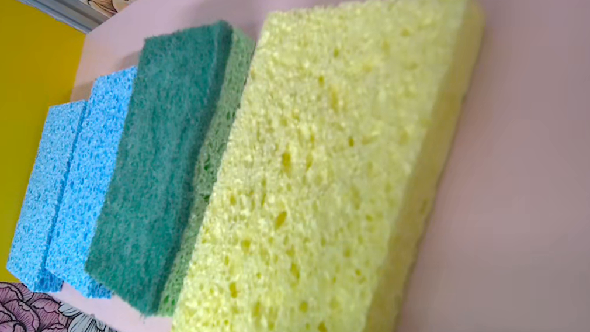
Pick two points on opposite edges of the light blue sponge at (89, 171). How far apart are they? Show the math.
Physical span: about 12.6 cm
Opposite edges: (77, 289), (100, 77)
Span in pixels = sqrt((100 - 77)^2 + (289 - 77)^2) = 213 px
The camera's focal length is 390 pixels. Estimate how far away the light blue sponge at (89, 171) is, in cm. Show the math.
Distance from the camera = focal length * physical span / span in pixels = 390 * 12.6 / 213 = 23.1 cm
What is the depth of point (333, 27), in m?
0.121
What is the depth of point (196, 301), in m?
0.134
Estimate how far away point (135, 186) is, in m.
0.178
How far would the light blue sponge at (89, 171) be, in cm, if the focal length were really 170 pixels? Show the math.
Distance from the camera = focal length * physical span / span in pixels = 170 * 12.6 / 213 = 10.1 cm
